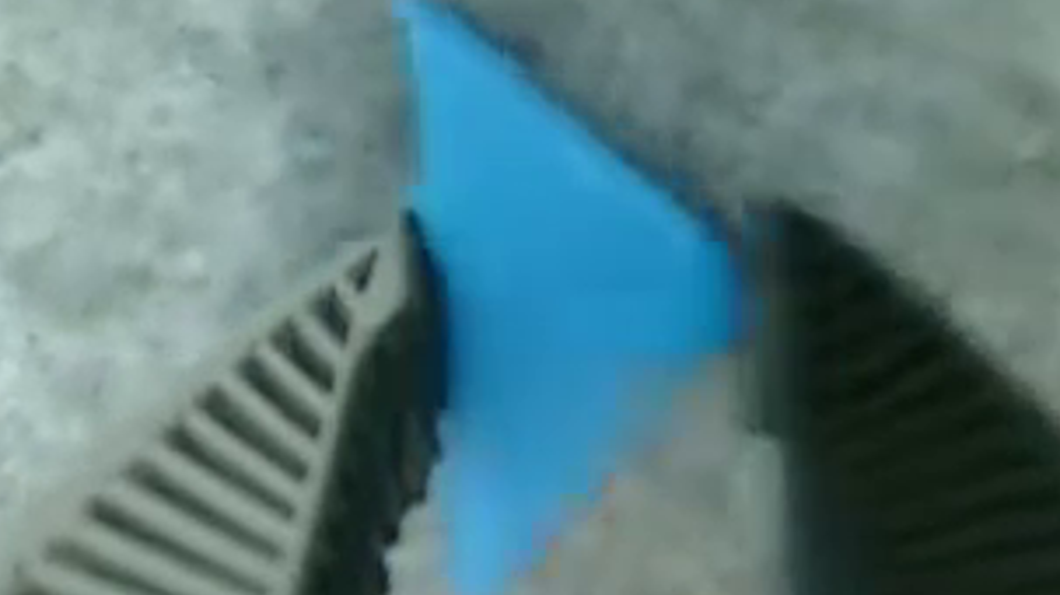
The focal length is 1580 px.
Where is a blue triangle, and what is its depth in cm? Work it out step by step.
Location: (547, 288)
Endpoints: (441, 300), (740, 272)
Apparent size = sqrt((740 - 441)**2 + (300 - 272)**2) = 300 px
Actual size ~ 2.2 cm
Depth = focal length * actual size / apparent size = 1580 * 2.2 / 300 = 11.6 cm
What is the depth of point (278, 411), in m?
0.101
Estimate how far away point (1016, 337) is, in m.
0.127
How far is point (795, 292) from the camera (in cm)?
11.3
